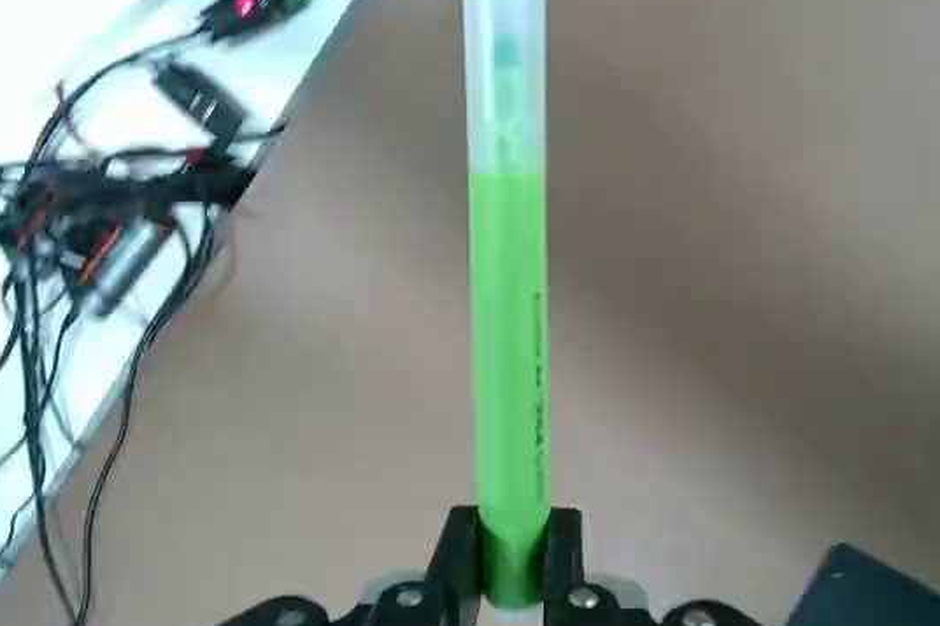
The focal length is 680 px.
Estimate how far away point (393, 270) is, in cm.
53.1
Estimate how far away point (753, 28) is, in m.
0.488
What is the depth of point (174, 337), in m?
0.561
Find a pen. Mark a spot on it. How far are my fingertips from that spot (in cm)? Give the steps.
Where the fingertips would meet: at (517, 544), depth: about 15.6 cm
Pen: at (509, 262), depth: about 13.3 cm
Forward = object depth - fingertip depth = 13.3 - 15.6 = -2.3 cm
Right of the fingertips: about 0.0 cm
Down from the fingertips: about -6.3 cm
Distance = sqrt(forward^2 + right^2 + down^2) = sqrt((-2.3)^2 + 0.0^2 + (-6.3)^2) = 6.7 cm
